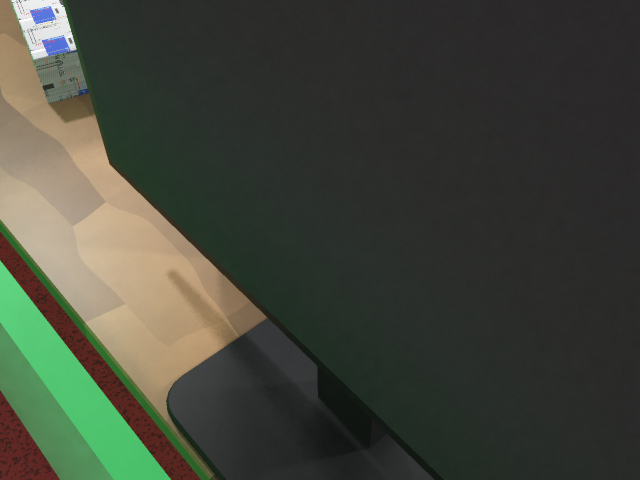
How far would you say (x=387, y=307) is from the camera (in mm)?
364

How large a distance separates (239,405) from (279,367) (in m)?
0.043

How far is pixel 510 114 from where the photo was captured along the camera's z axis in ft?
0.774

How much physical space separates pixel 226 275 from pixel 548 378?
288 mm

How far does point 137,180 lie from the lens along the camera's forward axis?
0.579 metres

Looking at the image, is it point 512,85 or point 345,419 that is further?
point 345,419

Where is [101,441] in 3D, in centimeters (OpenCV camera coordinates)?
(-10.6, 9.8, 35.3)

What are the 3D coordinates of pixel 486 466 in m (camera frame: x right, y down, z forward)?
(0.084, 0.114, 0.366)

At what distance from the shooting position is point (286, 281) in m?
0.447

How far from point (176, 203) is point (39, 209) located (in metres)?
0.221

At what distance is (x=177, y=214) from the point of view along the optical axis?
0.544 metres

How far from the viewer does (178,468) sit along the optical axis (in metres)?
1.281

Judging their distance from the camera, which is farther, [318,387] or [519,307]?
[318,387]

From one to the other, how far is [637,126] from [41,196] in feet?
2.006

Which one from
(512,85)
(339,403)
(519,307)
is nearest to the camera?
(512,85)

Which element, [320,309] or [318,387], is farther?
[318,387]

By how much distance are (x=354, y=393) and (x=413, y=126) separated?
22.5 centimetres

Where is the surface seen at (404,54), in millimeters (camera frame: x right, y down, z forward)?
(30, -67, 261)

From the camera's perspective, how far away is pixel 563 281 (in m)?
0.256

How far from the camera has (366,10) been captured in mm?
265

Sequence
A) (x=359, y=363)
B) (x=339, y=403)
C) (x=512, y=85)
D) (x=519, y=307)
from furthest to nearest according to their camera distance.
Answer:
(x=339, y=403) > (x=359, y=363) > (x=519, y=307) > (x=512, y=85)

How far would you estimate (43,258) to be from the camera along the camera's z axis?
643 mm
